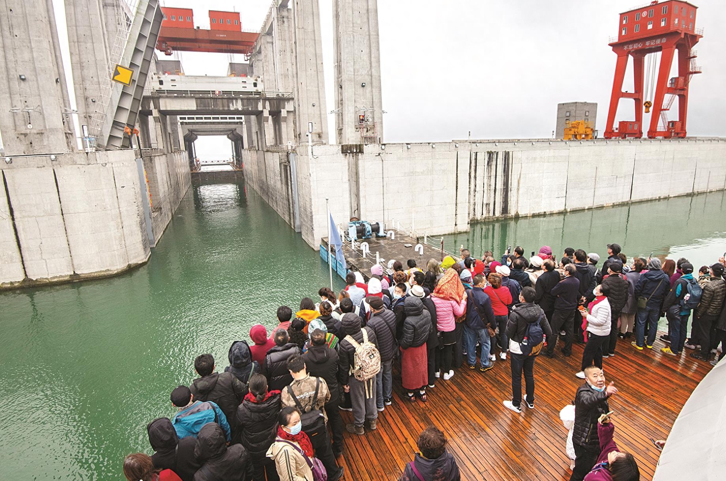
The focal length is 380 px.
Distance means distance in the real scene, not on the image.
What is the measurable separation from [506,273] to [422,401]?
2.37 metres

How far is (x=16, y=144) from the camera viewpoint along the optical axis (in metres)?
14.6

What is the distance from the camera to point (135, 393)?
7802 millimetres

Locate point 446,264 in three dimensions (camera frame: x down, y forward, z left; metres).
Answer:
(0.44, 6.90, -1.52)

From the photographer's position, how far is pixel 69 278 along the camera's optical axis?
1444cm

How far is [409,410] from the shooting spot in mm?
4922

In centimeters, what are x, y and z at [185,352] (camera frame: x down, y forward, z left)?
(279, 943, 442)

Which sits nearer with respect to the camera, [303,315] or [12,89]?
[303,315]

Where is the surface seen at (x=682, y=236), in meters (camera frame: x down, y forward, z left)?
(-0.24, 21.77, -18.28)

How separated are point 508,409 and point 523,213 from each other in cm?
2502

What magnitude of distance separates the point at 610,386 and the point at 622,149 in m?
37.1

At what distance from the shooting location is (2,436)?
6.78 m

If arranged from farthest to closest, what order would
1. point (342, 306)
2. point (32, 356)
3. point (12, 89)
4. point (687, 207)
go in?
point (687, 207) → point (12, 89) → point (32, 356) → point (342, 306)

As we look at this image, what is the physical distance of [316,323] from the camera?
4.19 meters

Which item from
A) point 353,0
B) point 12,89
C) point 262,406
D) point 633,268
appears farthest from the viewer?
point 353,0

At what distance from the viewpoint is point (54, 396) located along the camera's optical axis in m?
7.92

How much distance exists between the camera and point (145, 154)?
22133 mm

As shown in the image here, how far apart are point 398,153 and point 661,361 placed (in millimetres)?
16187

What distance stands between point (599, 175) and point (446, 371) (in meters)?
32.4

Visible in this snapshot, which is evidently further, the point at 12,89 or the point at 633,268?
the point at 12,89

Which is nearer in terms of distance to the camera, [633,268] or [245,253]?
[633,268]

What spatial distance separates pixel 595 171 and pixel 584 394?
110 ft

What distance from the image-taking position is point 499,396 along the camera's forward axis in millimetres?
5135
